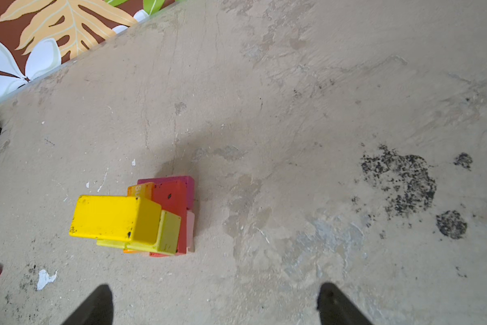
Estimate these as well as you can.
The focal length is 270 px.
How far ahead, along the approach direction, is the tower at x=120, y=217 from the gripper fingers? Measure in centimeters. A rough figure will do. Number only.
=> 9
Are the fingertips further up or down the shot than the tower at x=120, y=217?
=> down
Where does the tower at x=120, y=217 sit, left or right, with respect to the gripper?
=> left
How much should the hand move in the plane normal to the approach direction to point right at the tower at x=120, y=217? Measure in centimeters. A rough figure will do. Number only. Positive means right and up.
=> [-6, -4]
